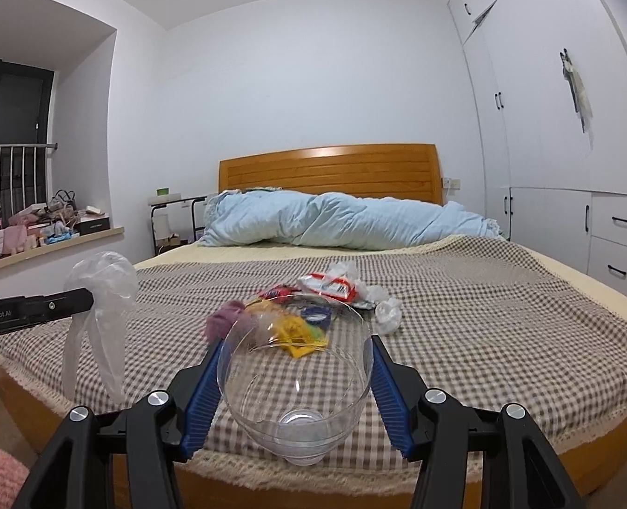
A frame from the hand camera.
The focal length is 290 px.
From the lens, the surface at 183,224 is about 217cm away.
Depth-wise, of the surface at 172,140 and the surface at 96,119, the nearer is the surface at 96,119.
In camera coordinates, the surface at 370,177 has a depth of 212cm.
